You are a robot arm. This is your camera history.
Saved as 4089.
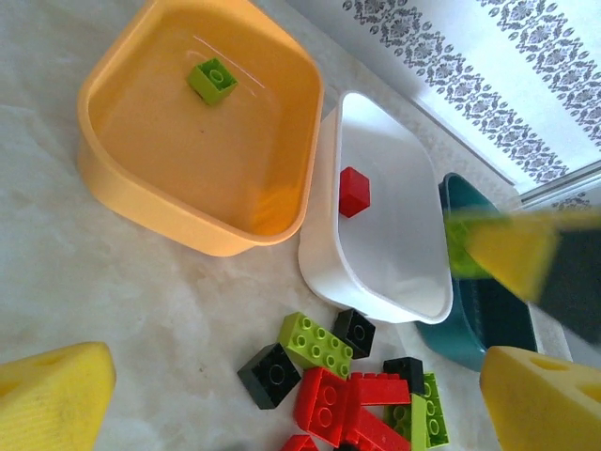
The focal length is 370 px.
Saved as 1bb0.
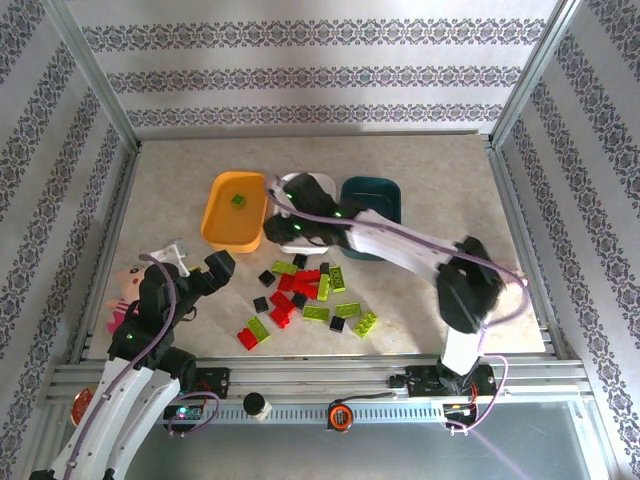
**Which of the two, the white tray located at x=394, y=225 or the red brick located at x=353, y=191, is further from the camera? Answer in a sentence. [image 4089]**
That would be the white tray.

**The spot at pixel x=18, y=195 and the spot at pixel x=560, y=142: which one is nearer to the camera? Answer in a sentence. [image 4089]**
The spot at pixel x=18, y=195 is nearer the lens.

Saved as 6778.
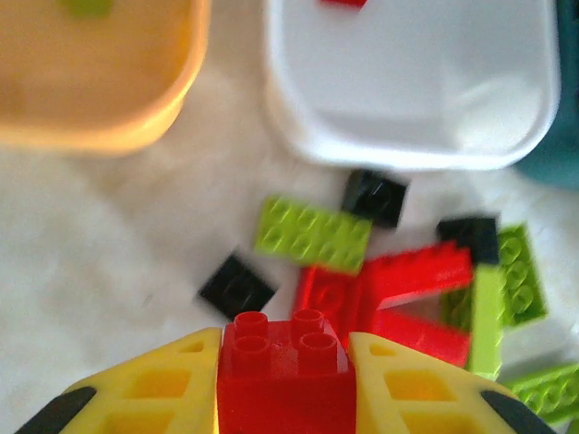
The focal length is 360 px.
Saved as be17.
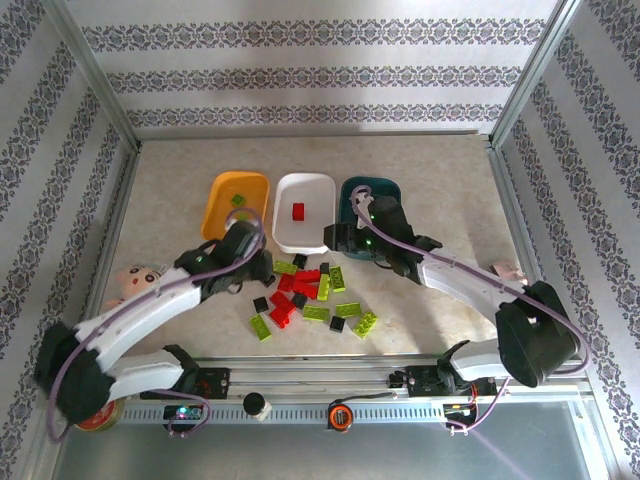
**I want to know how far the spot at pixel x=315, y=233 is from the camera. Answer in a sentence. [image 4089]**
It's 319 millimeters away.

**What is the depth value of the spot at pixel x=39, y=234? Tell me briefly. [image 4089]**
222 millimeters from the camera.

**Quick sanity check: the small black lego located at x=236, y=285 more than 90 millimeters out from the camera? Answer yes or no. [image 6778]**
Yes.

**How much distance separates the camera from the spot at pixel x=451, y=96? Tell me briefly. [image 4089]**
Estimated at 681 millimeters.

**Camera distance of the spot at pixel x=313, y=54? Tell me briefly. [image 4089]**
Roughly 518 millimeters from the viewpoint.

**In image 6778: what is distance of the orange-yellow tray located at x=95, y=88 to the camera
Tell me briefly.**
About 199 millimeters from the camera.

